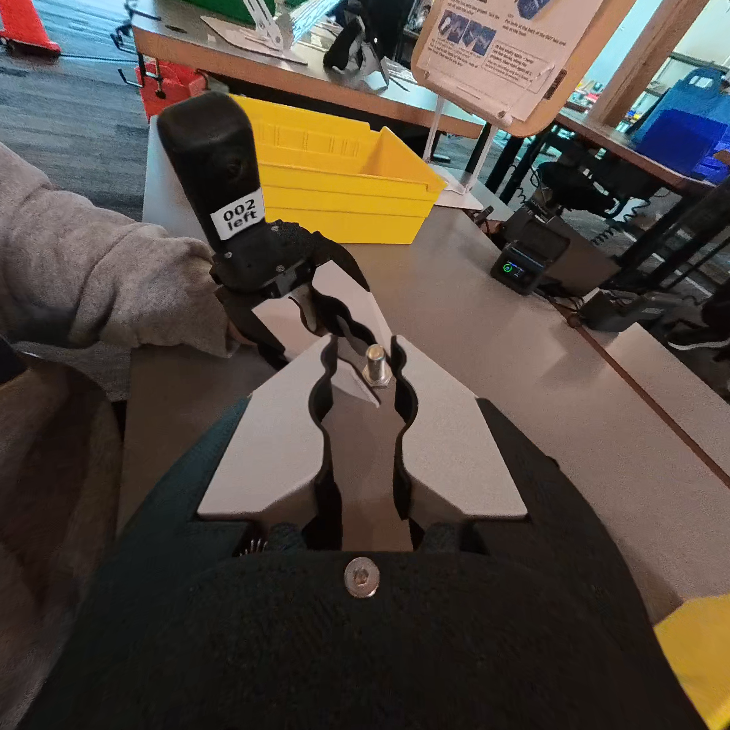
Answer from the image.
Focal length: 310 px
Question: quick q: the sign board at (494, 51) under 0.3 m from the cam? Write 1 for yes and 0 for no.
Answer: 0

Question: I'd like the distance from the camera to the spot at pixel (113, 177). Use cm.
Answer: 154.6 cm

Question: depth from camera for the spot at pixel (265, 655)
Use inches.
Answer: 1.7 in

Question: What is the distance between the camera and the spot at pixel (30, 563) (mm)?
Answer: 164 mm

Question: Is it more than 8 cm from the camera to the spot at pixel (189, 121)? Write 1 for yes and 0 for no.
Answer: 1

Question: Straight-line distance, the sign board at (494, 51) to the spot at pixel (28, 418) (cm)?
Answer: 83.0 cm

